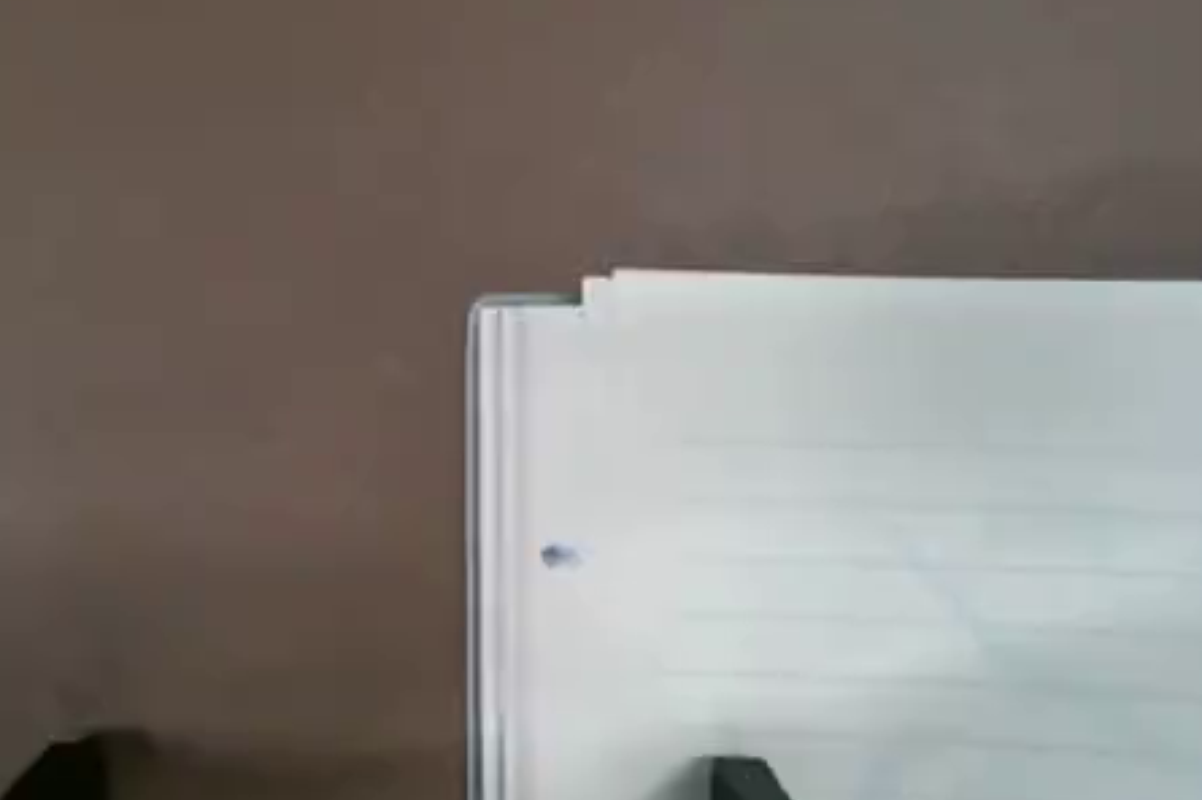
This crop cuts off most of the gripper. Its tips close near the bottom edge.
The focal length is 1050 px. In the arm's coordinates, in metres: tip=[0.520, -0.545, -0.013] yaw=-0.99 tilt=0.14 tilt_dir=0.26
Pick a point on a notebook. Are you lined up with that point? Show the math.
Notebook: pixel (925, 628)
Spot straight below the gripper: (414, 765)
Gap right in the picture ≈ 0.070 m
Gap up in the picture ≈ 0.023 m
Picture right, in the arm's axes = (cos(yaw), sin(yaw)) = (cos(-0.99), sin(-0.99)) = (0.549, -0.836)
Picture up, in the arm's axes = (-sin(yaw), cos(yaw)) = (0.836, 0.549)
Move = gap right × picture right + gap up × picture up = 0.070 × (0.549, -0.836) + 0.023 × (0.836, 0.549) = (0.058, -0.046) m
Target = tip + move = (0.520, -0.545) + (0.058, -0.046) = (0.578, -0.591) m
Length of the move = √(0.058² + (-0.046)²) = 0.074 m
Lined up (within 0.02 m)? 0.074 ≥ 0.02, so no
